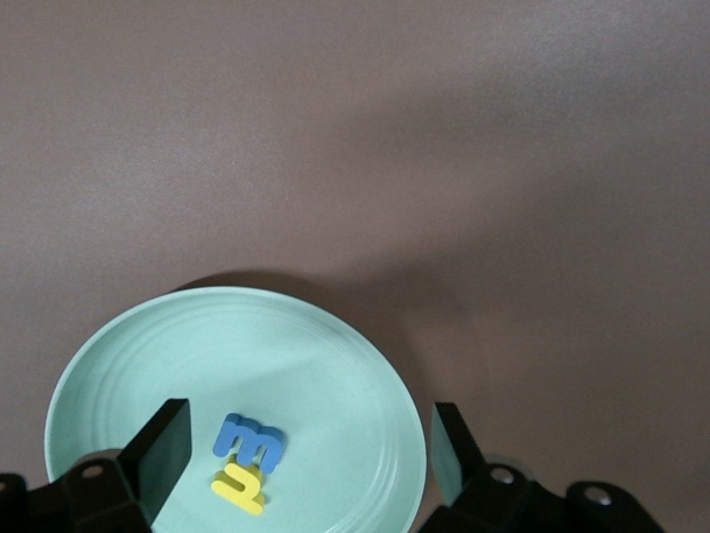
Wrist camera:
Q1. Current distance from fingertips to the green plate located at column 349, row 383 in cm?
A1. About 8.5 centimeters.

